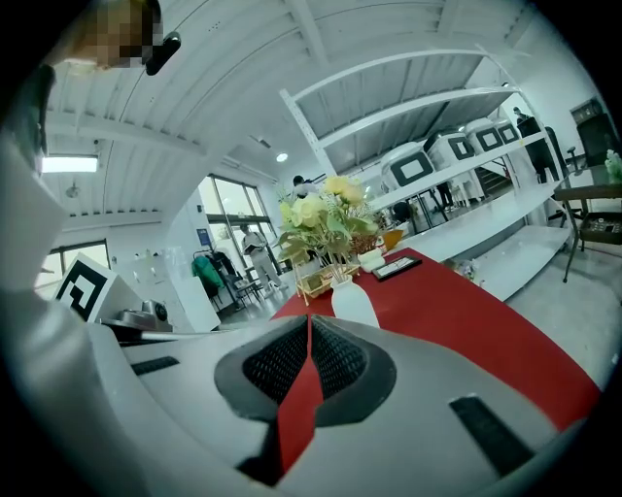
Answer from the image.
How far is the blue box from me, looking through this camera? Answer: I don't see the blue box anywhere in the frame.
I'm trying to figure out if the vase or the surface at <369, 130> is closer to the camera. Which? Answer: Should be the vase.
